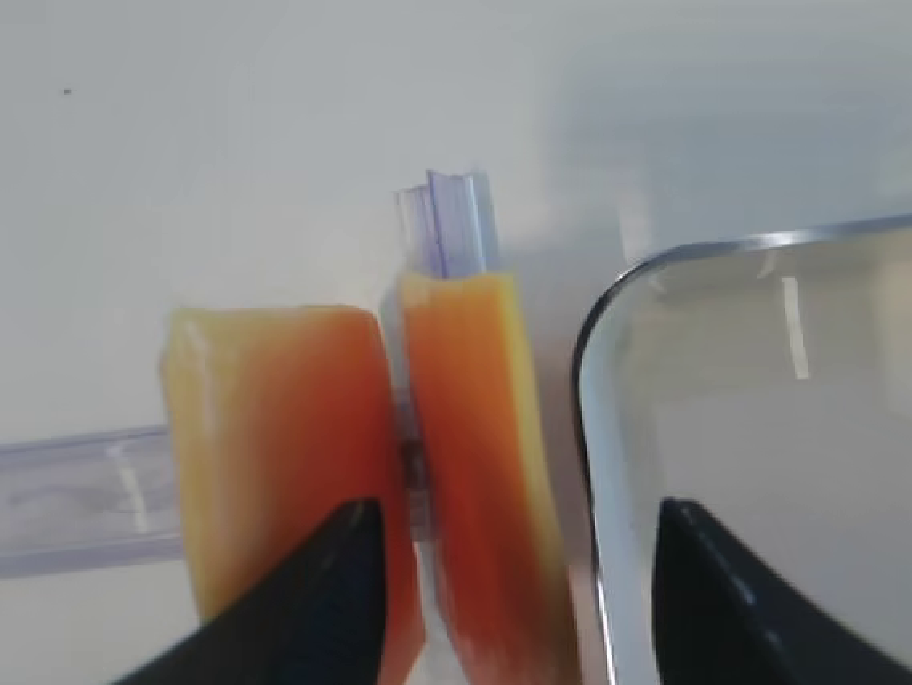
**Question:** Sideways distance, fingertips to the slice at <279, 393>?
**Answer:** Left: 0.037 meters

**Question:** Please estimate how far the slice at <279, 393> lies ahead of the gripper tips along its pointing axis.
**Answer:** 0.009 meters

